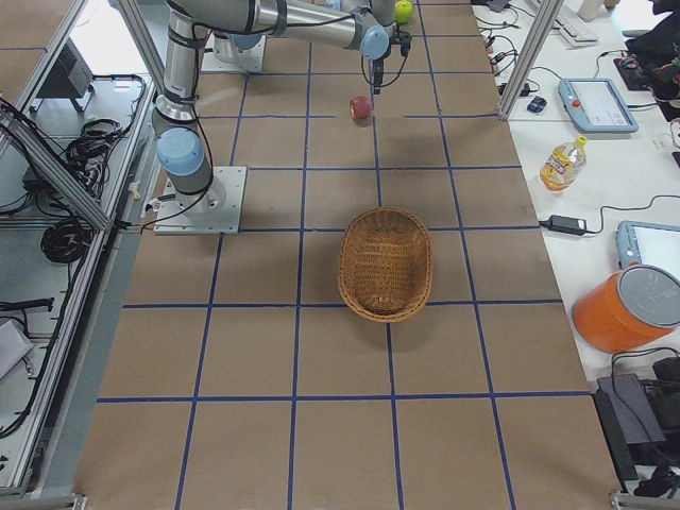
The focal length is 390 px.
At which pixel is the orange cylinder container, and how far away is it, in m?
(626, 308), 0.919 m
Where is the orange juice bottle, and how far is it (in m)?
(564, 162), 1.240 m
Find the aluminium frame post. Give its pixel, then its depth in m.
(541, 21), 1.104 m
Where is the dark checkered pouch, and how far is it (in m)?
(537, 104), 1.517 m
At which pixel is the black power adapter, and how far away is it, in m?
(576, 226), 1.253 m
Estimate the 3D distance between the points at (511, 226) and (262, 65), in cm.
112.5
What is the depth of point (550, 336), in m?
1.01
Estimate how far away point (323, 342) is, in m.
1.01
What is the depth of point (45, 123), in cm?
233.8
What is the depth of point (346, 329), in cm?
103.0
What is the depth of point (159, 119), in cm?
107.5
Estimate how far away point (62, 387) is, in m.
1.74
